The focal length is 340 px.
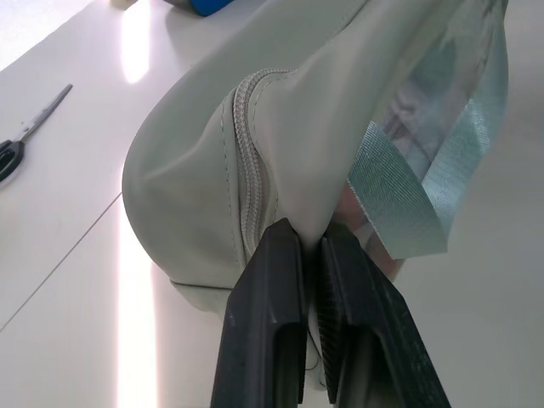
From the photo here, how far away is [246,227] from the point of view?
111 millimetres

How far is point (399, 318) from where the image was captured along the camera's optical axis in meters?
0.064

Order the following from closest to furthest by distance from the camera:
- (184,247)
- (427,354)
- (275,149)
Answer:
1. (427,354)
2. (275,149)
3. (184,247)

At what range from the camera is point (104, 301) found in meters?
0.262

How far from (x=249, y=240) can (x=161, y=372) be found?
16.0 centimetres

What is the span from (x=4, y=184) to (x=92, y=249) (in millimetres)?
178

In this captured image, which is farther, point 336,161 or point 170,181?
point 170,181

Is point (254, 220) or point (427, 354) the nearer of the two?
point (427, 354)

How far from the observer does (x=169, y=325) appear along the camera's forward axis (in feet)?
0.778

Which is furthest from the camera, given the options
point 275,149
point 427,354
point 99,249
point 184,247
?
point 99,249

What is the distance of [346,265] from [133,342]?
0.718 ft

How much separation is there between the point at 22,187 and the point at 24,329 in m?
0.175

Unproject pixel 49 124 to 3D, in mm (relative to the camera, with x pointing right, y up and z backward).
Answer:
(-286, 105, -427)

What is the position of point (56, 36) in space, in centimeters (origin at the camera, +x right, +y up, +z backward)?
(-38.0, 29.9, -58.3)

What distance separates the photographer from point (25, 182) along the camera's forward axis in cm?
37.1

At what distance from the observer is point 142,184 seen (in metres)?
0.113

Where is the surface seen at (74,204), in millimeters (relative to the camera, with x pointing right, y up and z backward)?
(-198, 1, -334)

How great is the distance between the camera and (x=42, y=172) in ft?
1.225

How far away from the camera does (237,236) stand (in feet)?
0.367

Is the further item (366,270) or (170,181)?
(170,181)

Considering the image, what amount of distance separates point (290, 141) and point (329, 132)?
11 mm

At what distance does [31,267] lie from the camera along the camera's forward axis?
0.300 m

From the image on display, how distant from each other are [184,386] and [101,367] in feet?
0.217
